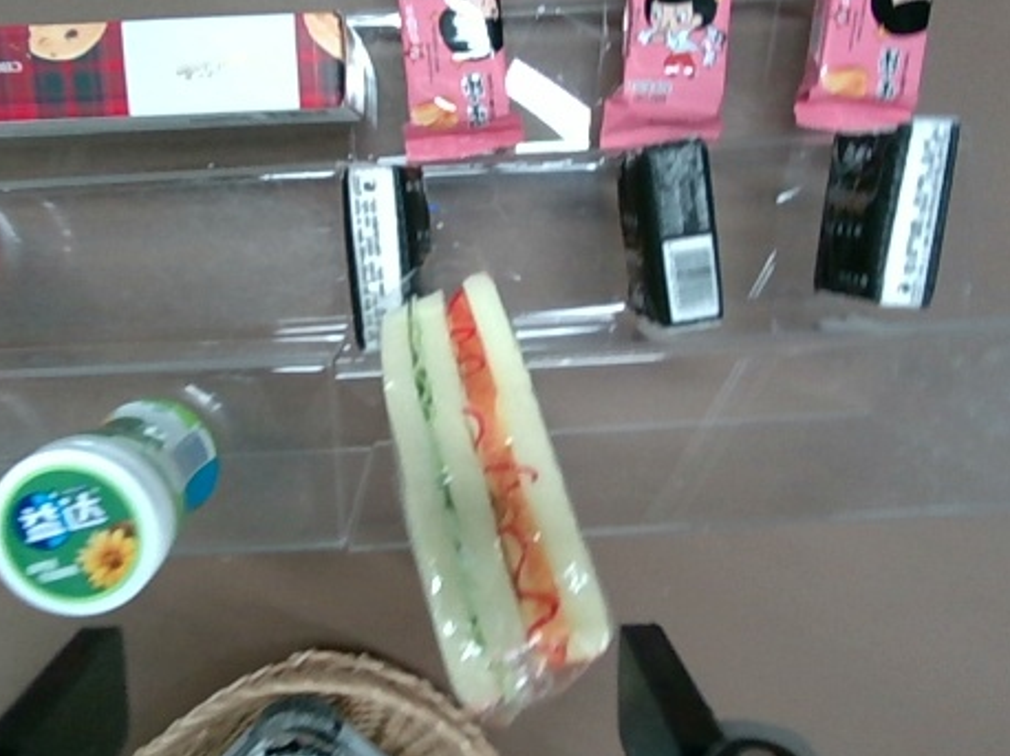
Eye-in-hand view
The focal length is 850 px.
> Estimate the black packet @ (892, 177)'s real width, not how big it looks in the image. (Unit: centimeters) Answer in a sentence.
The width of the black packet @ (892, 177) is 4.9 centimeters.
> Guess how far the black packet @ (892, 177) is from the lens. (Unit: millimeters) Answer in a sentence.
The black packet @ (892, 177) lies at roughly 333 millimeters from the camera.
